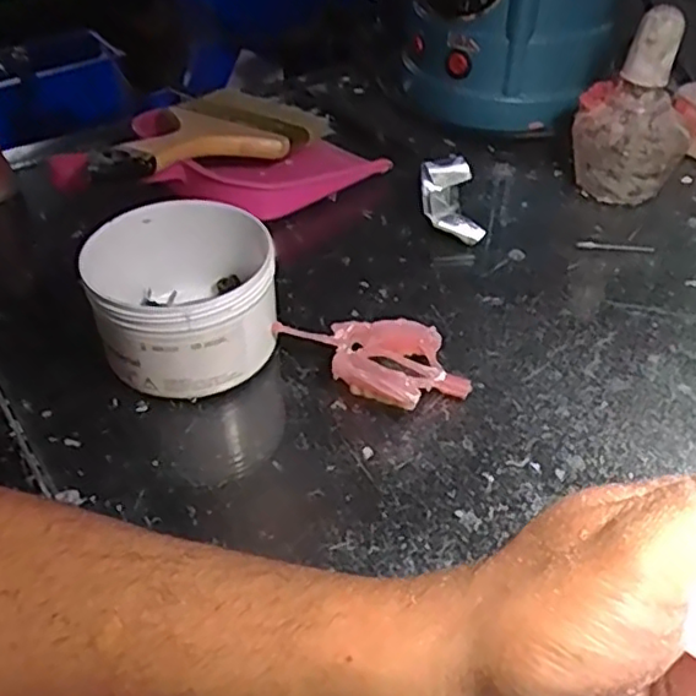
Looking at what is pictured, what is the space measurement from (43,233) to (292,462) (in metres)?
0.25

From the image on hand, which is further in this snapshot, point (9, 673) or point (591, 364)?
point (591, 364)

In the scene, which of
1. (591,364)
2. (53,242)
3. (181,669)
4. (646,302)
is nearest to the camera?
(181,669)

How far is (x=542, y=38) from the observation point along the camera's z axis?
20.77 inches

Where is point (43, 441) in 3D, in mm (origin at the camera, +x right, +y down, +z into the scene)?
(-146, 45, 352)

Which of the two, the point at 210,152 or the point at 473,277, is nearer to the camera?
the point at 473,277

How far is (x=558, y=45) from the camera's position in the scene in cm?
53.7

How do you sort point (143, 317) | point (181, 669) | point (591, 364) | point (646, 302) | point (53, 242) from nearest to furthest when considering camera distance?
point (181, 669), point (143, 317), point (591, 364), point (646, 302), point (53, 242)

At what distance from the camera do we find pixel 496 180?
53.2 centimetres

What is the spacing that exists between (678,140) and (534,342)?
18.6 cm

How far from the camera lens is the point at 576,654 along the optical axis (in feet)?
0.57

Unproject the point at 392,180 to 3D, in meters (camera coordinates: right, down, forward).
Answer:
(0.031, -0.117, 0.517)

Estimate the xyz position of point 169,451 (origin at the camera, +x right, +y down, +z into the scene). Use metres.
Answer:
(-0.083, 0.048, 0.343)

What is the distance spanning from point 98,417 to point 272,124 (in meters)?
0.26

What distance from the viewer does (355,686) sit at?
0.20m

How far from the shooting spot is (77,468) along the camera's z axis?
1.104ft

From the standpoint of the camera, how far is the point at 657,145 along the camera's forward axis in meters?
0.47

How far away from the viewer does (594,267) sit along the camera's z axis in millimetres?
453

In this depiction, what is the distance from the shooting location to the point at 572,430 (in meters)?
0.35

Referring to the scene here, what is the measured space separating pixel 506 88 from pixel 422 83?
80 mm

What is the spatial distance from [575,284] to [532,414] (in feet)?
0.38

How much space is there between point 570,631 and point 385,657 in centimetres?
4.9

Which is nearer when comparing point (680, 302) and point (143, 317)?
point (143, 317)
